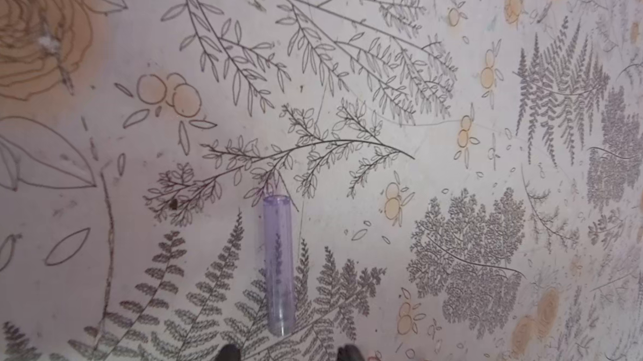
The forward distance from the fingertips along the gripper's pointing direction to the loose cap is 4 cm.
